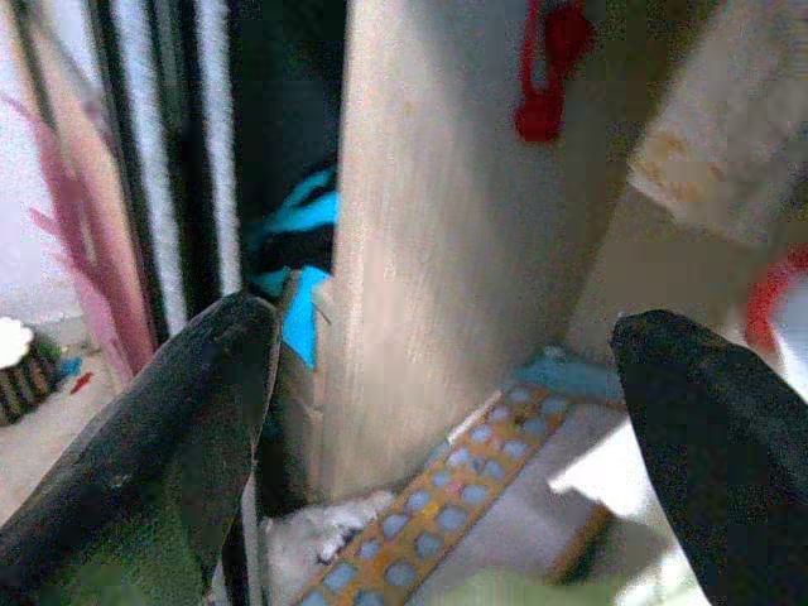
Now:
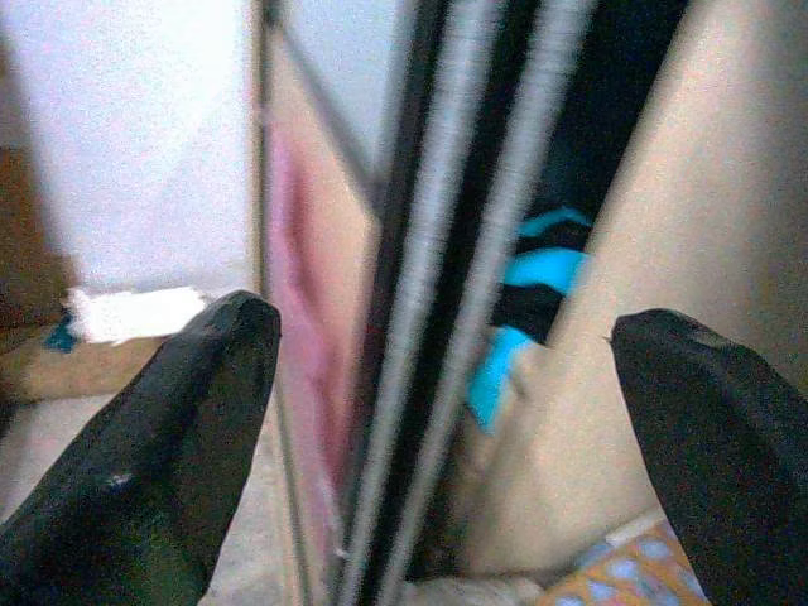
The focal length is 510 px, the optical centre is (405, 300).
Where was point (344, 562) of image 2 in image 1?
hidden
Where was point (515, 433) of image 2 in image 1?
[332, 359]
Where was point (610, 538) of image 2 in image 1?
[450, 436]
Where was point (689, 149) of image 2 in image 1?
[385, 78]
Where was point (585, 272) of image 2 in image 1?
[341, 199]
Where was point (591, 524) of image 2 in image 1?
[427, 428]
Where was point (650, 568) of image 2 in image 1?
[478, 448]
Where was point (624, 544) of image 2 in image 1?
[458, 438]
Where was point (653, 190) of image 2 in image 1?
[368, 116]
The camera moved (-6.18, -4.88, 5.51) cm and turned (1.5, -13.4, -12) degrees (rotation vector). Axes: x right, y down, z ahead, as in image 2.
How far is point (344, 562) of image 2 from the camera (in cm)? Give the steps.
Match in image 1: hidden, so can't triangulate
Depth by eye ~ 41.7 cm
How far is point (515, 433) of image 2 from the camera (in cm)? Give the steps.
Match in image 1: (332, 359)
Lens distortion: small
Corrected for the turn = (332, 359) rotated by (-1.5, 13.4, 12) degrees = (439, 368)
Disparity in x = 439 - 515 = -76 px
Pixels from centre = 439 - 405 = 34 px
Depth = (focal length * move right - pixels from centre * move ahead) / disparity = (510 * (-6.18) - 34 * 5.51) / (-76) = (-3151.8 - 187.34) / (-76) = -3339.14 / (-76) = 43.9 cm
